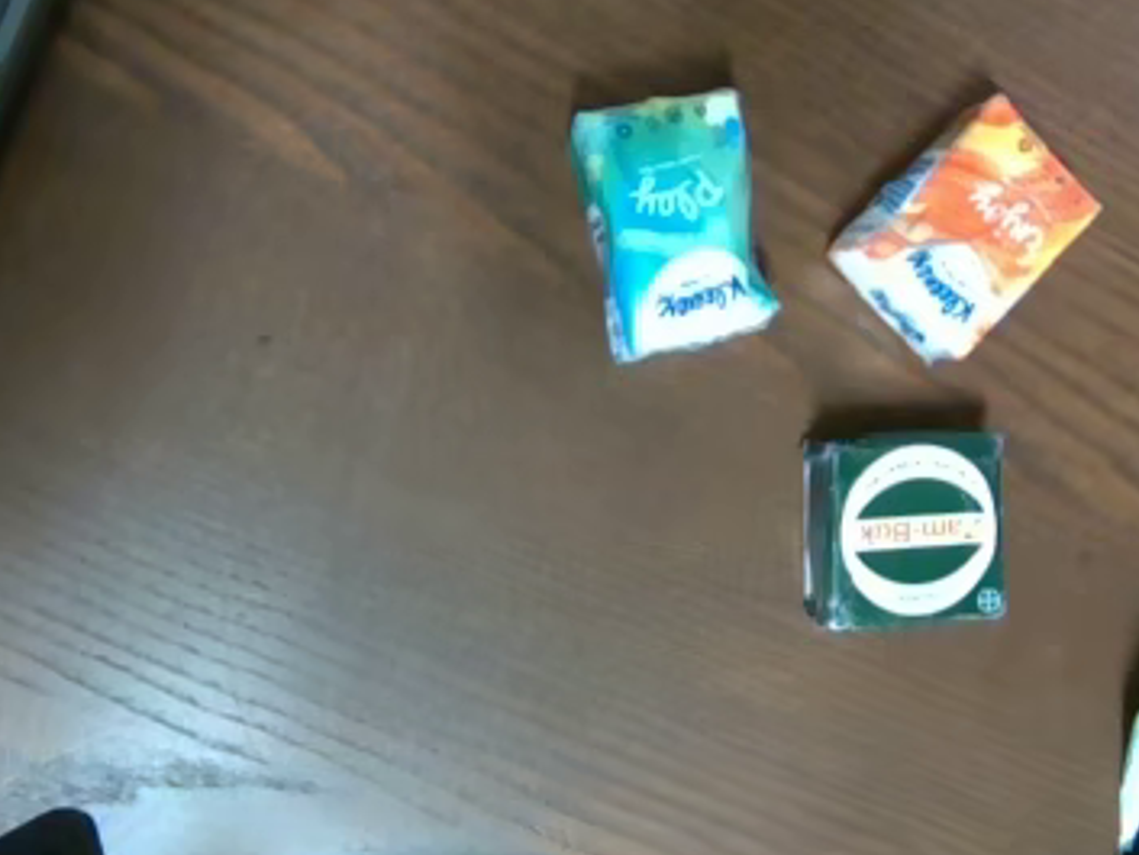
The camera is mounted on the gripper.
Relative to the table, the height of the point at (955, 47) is 0 centimeters.
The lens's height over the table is 34 centimeters.
